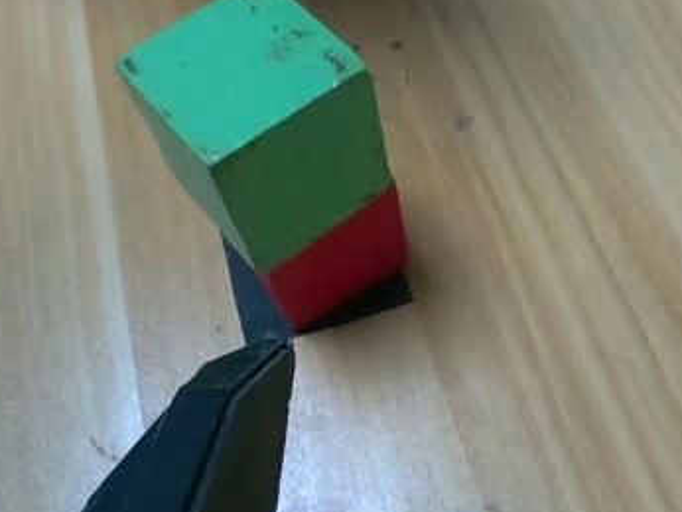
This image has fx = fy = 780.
Let me know the depth of the point at (600,260). I need it in millimeters. Roughly is fine. Write numbers in words.
Two hundred sixteen millimetres
For the point at (245,369) and the point at (56,440), whose distance to the camera is larger?
The point at (56,440)
Depth of the point at (635,99) from the viewer? I need it in millimeters. Roughly is fine. Write numbers in words.
Two hundred forty-eight millimetres
need distance the point at (539,499) to the point at (56,440)
I need it in millimeters. Roughly is fine. Write numbers in words.
One hundred twenty-six millimetres
Tell me which of the point at (272,420) and the point at (192,337) is more distant from the lens.
The point at (192,337)
Judge whether the point at (539,499) lies more than 92 millimetres away from the camera.
Yes
Roughly how far is the point at (245,369) from the point at (635,99) in the actual scene? I need it in millimeters. Roughly is fine. Write numbers in words.
One hundred eighty-four millimetres
How distant is the point at (272,420) from the point at (192,337)? I need it in millimeters. Roughly is fine. Write numbers in words.
One hundred two millimetres
